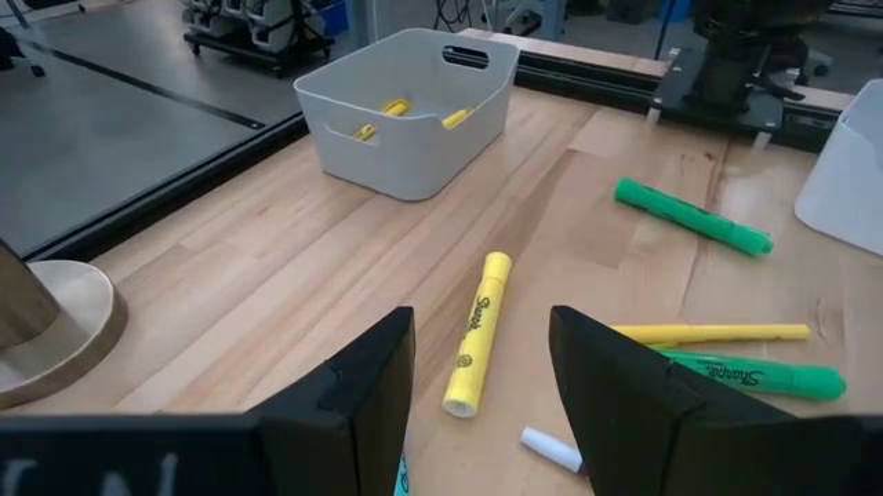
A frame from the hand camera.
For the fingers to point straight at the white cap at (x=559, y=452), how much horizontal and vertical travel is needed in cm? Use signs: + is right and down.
4.6, 11.4

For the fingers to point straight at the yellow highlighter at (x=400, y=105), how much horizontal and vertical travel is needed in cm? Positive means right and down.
-6.2, -3.9

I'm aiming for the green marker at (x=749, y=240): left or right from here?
right

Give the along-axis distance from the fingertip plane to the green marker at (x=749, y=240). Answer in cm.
21.5

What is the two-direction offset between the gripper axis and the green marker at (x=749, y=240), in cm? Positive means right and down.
21.4, 4.9

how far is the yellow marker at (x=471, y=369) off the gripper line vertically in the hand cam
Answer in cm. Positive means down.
8.9

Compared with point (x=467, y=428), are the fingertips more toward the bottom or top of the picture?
top

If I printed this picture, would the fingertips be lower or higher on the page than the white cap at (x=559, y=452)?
higher

